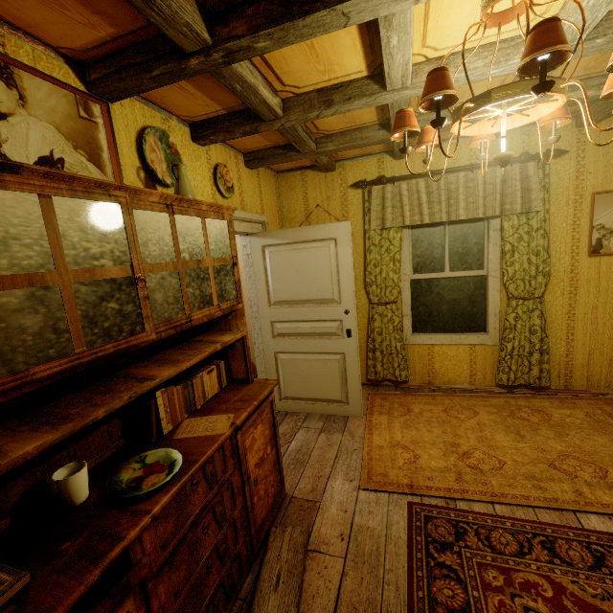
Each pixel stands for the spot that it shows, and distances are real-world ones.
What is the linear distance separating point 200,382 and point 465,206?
124 inches

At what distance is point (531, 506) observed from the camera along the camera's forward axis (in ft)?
6.94

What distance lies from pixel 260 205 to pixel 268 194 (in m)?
0.32

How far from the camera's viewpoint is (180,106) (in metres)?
2.11

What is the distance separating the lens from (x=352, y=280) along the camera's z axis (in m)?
3.10

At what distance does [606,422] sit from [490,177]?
103 inches

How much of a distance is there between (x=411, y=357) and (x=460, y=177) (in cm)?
216

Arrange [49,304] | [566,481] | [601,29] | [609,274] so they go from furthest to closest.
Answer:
[609,274] > [566,481] > [601,29] > [49,304]

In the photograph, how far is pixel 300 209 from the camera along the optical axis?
13.1 feet

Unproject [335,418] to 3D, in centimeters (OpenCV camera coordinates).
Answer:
(33, 126, 345)

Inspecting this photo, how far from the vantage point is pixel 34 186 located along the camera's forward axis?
3.04 ft

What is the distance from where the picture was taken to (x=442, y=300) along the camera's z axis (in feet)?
12.4

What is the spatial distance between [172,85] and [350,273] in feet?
6.65

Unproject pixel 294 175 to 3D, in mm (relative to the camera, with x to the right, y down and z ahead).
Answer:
(-154, -1679, 3936)

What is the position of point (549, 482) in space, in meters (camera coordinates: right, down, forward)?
(1.81, 1.31, 2.28)

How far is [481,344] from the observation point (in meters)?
3.65

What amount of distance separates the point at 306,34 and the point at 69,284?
1.41 m

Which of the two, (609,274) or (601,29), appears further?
(609,274)

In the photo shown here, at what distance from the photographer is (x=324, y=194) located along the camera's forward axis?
12.7 feet

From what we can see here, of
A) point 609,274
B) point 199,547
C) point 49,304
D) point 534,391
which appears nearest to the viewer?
point 49,304

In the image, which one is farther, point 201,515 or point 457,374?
point 457,374

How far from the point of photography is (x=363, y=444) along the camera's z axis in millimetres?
2939

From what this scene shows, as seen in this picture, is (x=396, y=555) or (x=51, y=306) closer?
(x=51, y=306)
